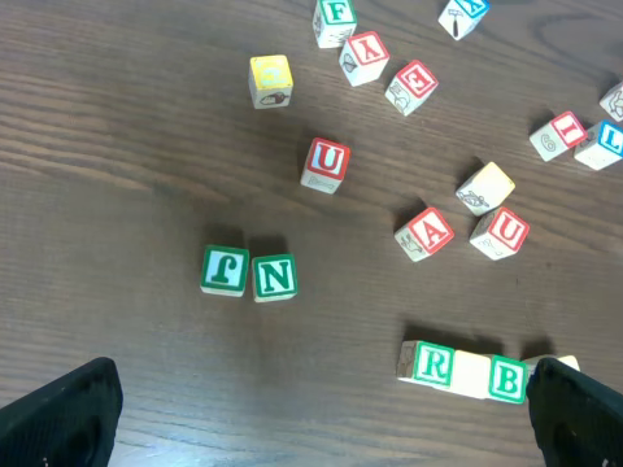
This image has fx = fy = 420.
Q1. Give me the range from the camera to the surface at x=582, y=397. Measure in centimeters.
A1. 7.3 cm.

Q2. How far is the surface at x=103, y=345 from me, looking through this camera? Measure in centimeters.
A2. 29.5 cm.

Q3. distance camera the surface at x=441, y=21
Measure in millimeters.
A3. 423 mm.

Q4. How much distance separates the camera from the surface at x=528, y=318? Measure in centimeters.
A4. 36.0 cm.

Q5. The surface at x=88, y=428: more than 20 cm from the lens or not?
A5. Nope.

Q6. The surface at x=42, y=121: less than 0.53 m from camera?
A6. Yep.

